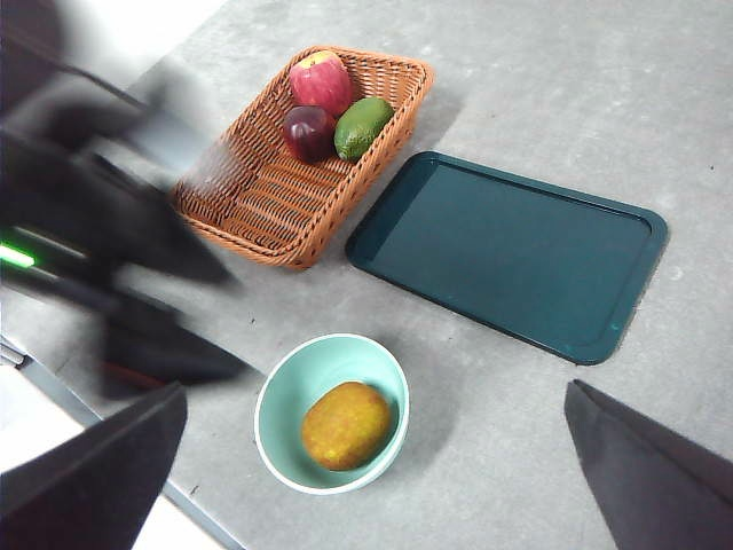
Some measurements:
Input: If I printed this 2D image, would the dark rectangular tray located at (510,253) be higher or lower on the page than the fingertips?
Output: higher
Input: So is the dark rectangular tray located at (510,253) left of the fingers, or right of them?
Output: right
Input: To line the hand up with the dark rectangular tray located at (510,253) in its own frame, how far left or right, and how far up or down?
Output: right: 124 mm; down: 84 mm
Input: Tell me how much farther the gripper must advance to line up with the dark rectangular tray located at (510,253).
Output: about 347 mm
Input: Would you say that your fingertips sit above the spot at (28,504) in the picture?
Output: yes
